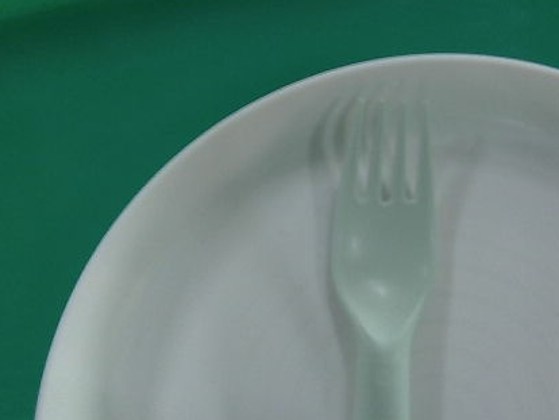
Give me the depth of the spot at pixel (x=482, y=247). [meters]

It's roughly 0.146 m from the lens.

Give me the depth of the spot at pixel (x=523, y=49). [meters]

It's roughly 0.155 m from the lens.

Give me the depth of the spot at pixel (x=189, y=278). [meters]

It's roughly 0.152 m from the lens.

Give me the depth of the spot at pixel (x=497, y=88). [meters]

It's roughly 0.134 m from the lens.

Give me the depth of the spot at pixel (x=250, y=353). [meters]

It's roughly 0.152 m from the lens.

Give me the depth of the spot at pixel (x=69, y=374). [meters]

It's roughly 0.146 m from the lens.

